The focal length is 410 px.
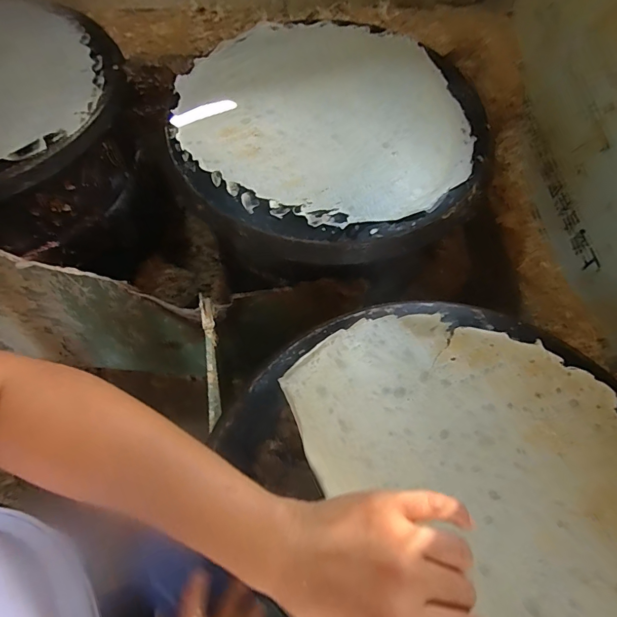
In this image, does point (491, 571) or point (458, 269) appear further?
point (458, 269)

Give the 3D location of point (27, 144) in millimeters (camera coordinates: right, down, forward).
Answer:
(-504, -294, 728)

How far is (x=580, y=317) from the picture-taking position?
0.799m

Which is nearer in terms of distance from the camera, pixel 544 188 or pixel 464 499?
pixel 464 499

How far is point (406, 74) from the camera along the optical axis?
2.694 ft

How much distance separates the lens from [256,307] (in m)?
0.927

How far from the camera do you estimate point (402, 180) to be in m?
0.709

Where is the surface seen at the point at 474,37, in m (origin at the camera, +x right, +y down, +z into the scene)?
(0.403, -0.656, 0.985)

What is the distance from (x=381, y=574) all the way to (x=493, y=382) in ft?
1.305

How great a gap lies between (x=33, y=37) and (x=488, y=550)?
1.189 meters

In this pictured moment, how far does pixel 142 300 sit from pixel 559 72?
1021mm

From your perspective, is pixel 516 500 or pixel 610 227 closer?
pixel 516 500

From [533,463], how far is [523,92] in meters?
0.870

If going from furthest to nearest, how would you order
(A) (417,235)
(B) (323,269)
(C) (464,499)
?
(B) (323,269), (A) (417,235), (C) (464,499)

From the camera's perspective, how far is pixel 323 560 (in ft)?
0.714

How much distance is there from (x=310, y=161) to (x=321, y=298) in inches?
11.49

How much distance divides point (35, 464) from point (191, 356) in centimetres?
100.2

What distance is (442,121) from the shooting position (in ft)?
2.514

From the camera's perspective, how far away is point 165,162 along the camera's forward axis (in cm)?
121.4

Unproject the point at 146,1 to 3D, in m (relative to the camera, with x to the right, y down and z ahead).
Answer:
(-0.446, -0.846, 1.122)

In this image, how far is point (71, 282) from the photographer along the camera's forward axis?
0.857 metres

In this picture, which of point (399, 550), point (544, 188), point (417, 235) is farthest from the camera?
point (544, 188)

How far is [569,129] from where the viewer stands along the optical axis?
0.824m
